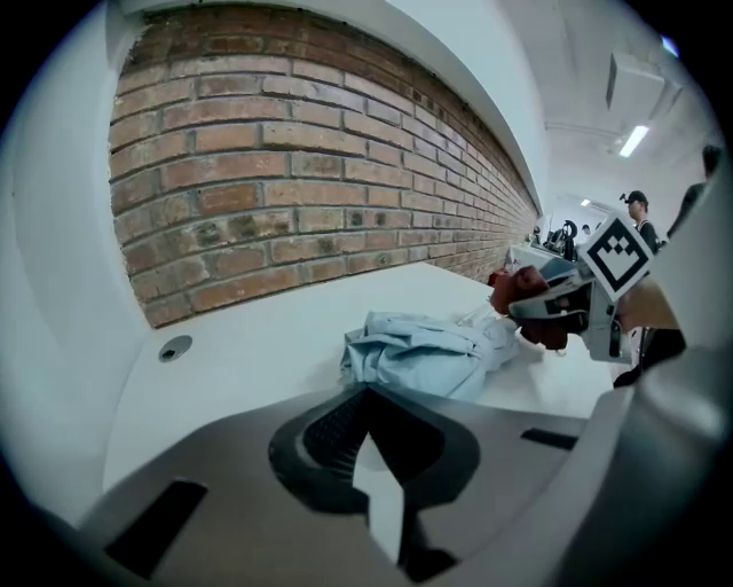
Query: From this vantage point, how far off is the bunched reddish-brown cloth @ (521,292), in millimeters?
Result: 195 mm
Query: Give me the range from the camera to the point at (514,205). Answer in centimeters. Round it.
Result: 127 cm
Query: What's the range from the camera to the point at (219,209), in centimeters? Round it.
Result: 24 cm
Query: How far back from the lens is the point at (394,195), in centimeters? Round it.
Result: 46 cm
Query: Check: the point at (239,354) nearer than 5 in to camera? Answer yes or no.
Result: no
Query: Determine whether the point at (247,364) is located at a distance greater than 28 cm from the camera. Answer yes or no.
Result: no
